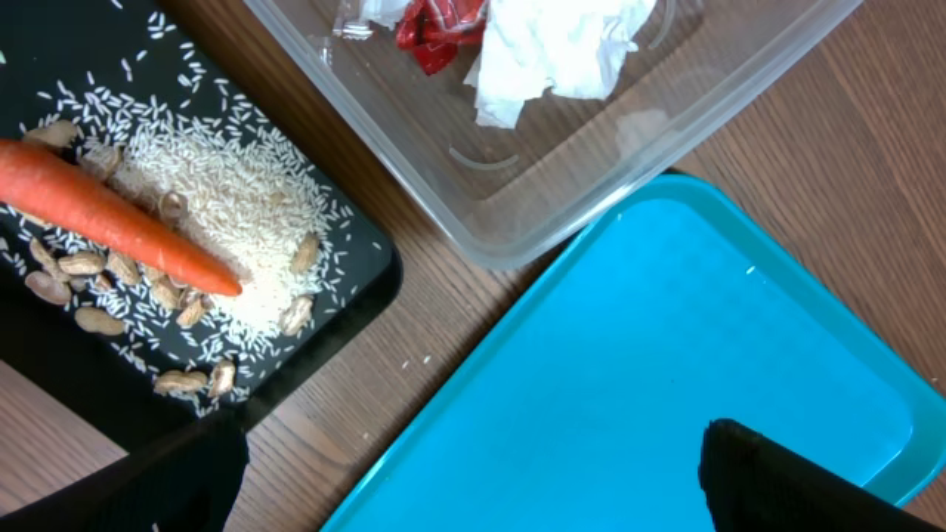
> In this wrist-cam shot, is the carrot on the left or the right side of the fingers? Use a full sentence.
To line up with the carrot, the gripper must shift left.
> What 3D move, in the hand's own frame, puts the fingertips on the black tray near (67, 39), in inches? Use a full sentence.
In the gripper's own frame, the offset from the fingertips to the black tray near (67, 39) is 8.0 in left, 2.8 in up and 7.5 in forward.
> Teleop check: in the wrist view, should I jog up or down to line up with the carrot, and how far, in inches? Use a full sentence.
From the hand camera's perspective, the carrot is offset from the gripper centerline by 0.2 in up.
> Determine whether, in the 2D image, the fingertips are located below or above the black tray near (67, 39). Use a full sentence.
In the 2D image, the fingertips are below the black tray near (67, 39).
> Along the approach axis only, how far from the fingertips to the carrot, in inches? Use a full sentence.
Ignoring sideways offset, the carrot is ahead of the fingertips along the tool axis by 5.8 in.
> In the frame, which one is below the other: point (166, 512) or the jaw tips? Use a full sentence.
Point (166, 512) appears below the jaw tips in the frame.
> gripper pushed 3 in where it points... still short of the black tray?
Yes.
